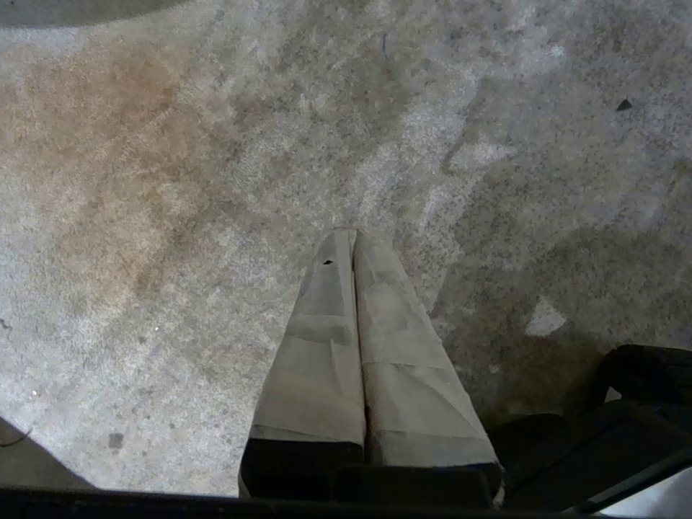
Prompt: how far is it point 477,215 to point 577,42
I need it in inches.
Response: Straight line: 7.6 inches.

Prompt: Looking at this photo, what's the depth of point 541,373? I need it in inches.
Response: Point 541,373 sits about 21.5 inches away.

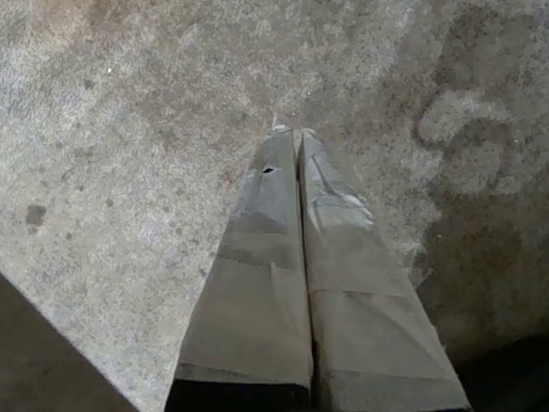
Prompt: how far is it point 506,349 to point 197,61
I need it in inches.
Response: Straight line: 15.9 inches.

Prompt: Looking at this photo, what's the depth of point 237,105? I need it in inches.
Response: Point 237,105 sits about 19.6 inches away.

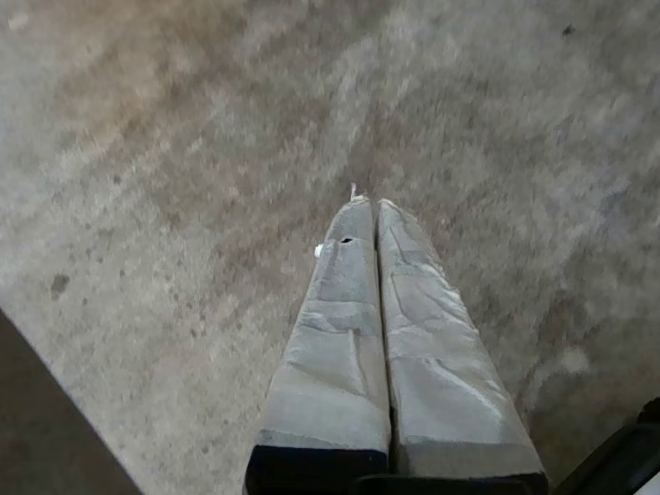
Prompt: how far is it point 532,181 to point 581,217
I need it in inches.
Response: Straight line: 2.7 inches.

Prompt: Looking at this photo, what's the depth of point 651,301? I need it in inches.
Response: Point 651,301 sits about 24.1 inches away.

